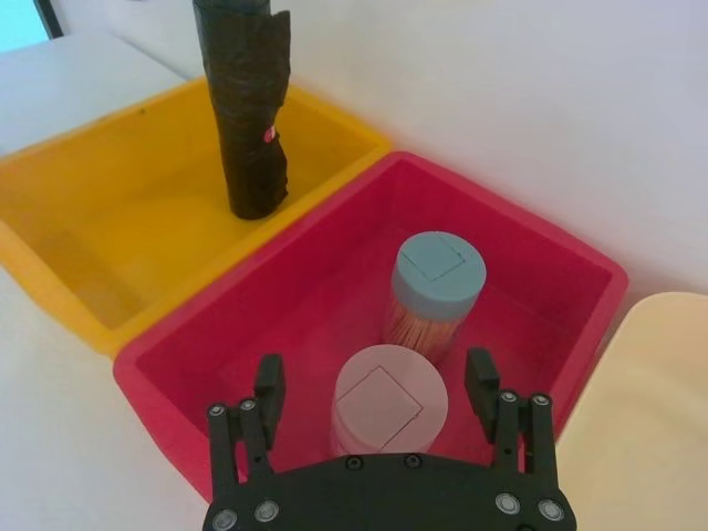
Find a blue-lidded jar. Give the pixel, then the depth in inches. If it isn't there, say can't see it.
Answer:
(439, 276), 9.0 inches
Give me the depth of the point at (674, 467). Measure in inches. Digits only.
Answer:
10.0
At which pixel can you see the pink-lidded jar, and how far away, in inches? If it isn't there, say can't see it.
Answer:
(387, 399), 7.2 inches
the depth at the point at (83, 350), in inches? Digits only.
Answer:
10.8
